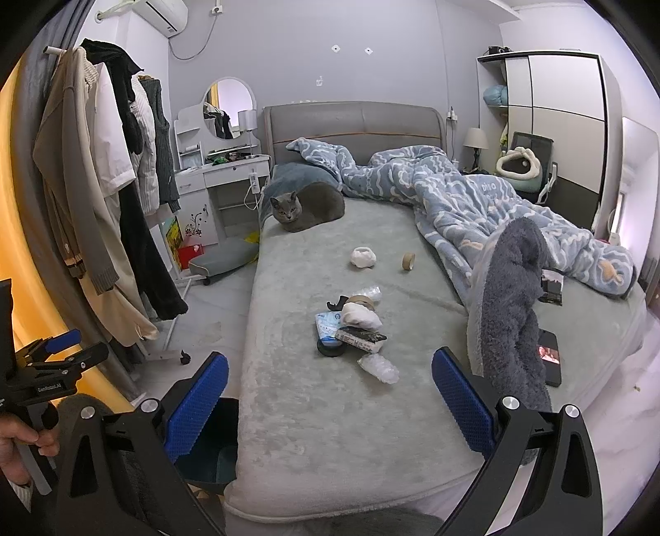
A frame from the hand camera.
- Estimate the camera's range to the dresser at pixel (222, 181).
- It's 158.8cm away.
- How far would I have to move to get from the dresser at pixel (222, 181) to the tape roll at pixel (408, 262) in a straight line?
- About 150.4cm, straight-line.
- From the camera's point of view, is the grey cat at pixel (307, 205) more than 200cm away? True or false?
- False.
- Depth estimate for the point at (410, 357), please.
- 39.3cm from the camera.
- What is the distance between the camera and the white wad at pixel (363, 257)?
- About 63.9cm from the camera.
